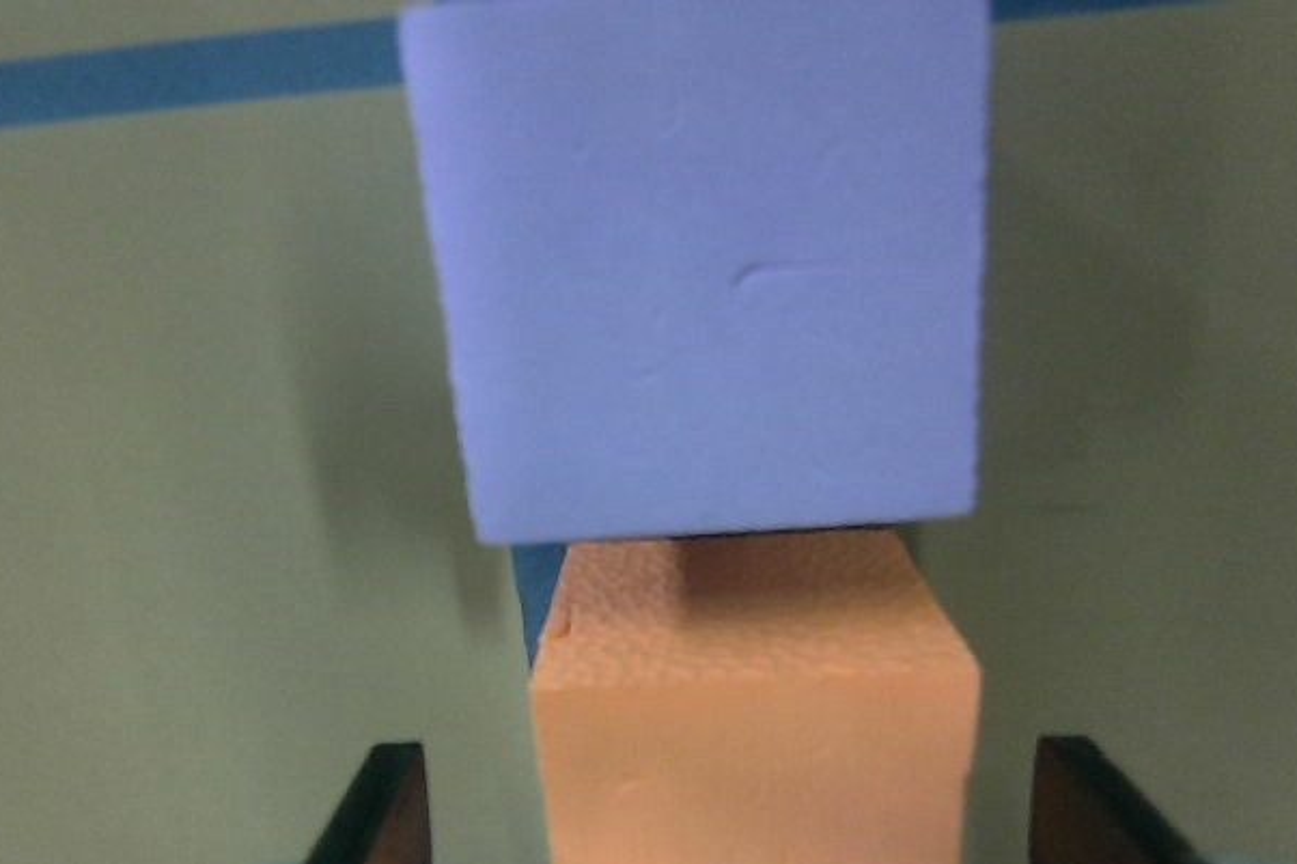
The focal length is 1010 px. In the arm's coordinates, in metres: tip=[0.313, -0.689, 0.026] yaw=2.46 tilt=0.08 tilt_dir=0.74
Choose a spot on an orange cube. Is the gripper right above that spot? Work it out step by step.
Orange cube: at (759, 819)
Where the gripper would land: (730, 758)
Error right in the picture ≈ 0.002 m
Error up in the picture ≈ 0.009 m (measured in the arm's xy plane; from this camera angle, the point appears below the landing spot)
Picture right, in the arm's axes = (cos(yaw), sin(yaw)) = (cos(2.46), sin(2.46)) = (-0.777, 0.630)
Picture up, in the arm's axes = (-sin(yaw), cos(yaw)) = (-0.630, -0.777)
Move = error right × picture right + error up × picture up = 0.002 × (-0.777, 0.630) + 0.009 × (-0.630, -0.777) = (-0.007, -0.006) m
Goal = tip + move = (0.313, -0.689) + (-0.007, -0.006) = (0.306, -0.695) m
Distance to move = √((-0.007)² + (-0.006)²) = 0.009 m
Lined up (within 0.02 m)? 0.009 < 0.02, so yes
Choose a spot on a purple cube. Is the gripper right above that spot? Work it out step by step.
Purple cube: at (705, 259)
Where the gripper would land: (730, 758)
Error right in the picture ≈ -0.005 m
Error up in the picture ≈ 0.077 m
Picture right, in the arm's axes = (cos(yaw), sin(yaw)) = (cos(2.46), sin(2.46)) = (-0.777, 0.630)
Picture up, in the arm's axes = (-sin(yaw), cos(yaw)) = (-0.630, -0.777)
Move = error right × picture right + error up × picture up = -0.005 × (-0.777, 0.630) + 0.077 × (-0.630, -0.777) = (-0.045, -0.063) m
Goal = tip + move = (0.313, -0.689) + (-0.045, -0.063) = (0.268, -0.752) m
Distance to move = √((-0.045)² + (-0.063)²) = 0.077 m
Lined up (within 0.02 m)? 0.077 ≥ 0.02, so no
